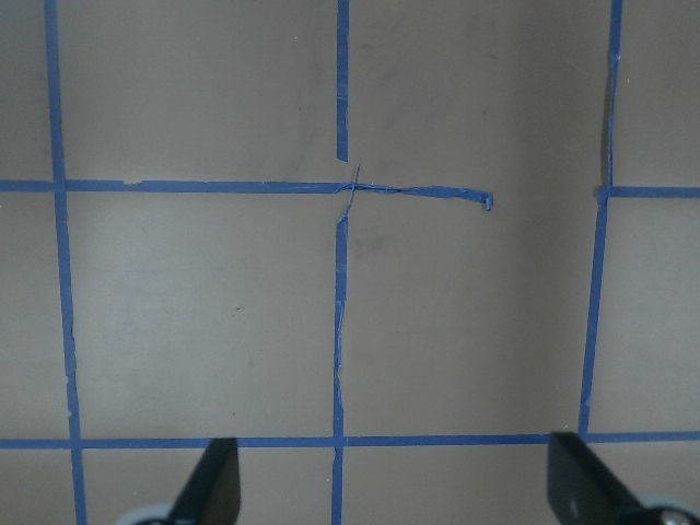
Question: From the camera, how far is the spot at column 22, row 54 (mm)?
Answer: 422mm

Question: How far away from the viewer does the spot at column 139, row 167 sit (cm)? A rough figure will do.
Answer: 44cm

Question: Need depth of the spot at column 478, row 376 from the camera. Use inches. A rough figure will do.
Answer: 19in

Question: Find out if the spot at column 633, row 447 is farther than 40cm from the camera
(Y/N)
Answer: Y

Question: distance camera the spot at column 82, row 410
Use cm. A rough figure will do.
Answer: 47cm

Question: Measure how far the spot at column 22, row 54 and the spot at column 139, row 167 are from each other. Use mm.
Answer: 131mm

